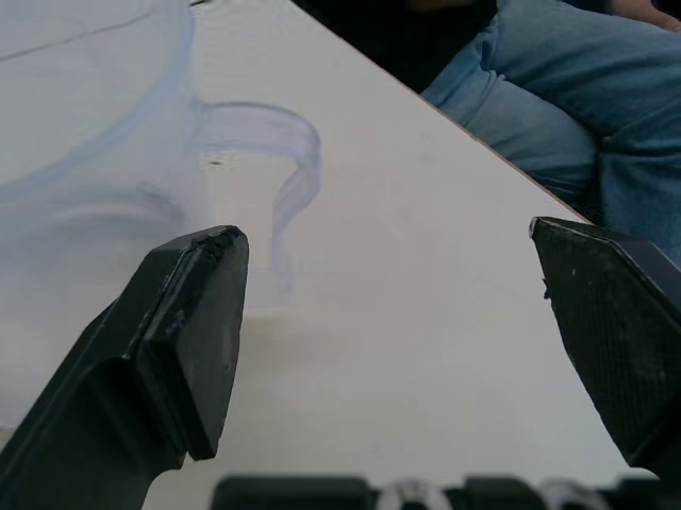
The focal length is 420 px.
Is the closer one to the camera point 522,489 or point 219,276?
point 522,489

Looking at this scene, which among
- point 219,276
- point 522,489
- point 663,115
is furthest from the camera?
point 663,115

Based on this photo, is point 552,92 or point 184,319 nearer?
point 184,319

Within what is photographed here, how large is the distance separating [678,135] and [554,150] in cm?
15.3

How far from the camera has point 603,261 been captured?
2.78 inches

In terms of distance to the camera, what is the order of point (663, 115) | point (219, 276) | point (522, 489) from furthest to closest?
point (663, 115) → point (219, 276) → point (522, 489)

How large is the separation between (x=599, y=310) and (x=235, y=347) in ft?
0.23

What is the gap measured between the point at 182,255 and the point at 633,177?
705 mm

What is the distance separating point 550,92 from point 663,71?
14.5 centimetres

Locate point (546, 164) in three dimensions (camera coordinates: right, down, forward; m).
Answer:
(0.330, -0.141, 0.659)

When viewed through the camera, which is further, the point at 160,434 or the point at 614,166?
the point at 614,166

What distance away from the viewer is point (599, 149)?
2.105ft

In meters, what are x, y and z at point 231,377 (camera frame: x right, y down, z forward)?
(-0.021, 0.024, 0.080)

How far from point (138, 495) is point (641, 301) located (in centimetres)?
8.1

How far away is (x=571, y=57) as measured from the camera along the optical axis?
0.64 meters

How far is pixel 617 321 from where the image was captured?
67 millimetres

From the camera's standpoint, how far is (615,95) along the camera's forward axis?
604 mm

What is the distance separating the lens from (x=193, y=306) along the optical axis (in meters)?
0.06

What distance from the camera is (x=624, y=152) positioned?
609mm

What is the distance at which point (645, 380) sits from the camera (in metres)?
0.06

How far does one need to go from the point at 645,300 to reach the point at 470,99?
677mm

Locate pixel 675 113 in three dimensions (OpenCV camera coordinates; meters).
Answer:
(0.457, -0.190, 0.558)

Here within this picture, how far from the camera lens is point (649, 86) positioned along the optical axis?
0.58 metres
